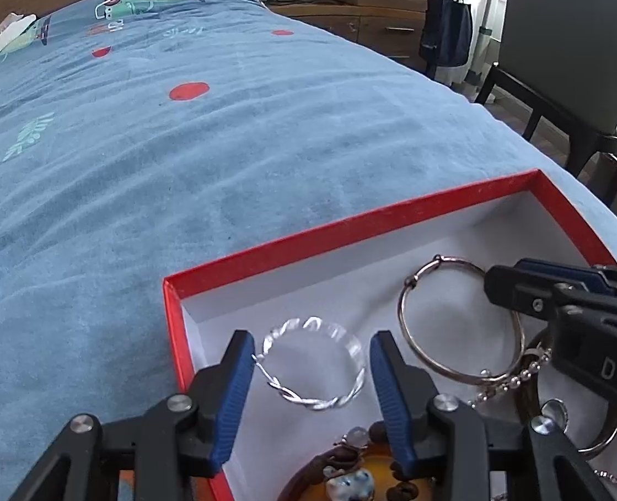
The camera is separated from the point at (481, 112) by 12.7 in.
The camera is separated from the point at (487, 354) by 5.3 in.
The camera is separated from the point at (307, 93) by 11.5 in.
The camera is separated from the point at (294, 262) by 5.5 in.
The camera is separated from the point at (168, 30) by 21.6 in.
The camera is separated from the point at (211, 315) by 5.6 in.
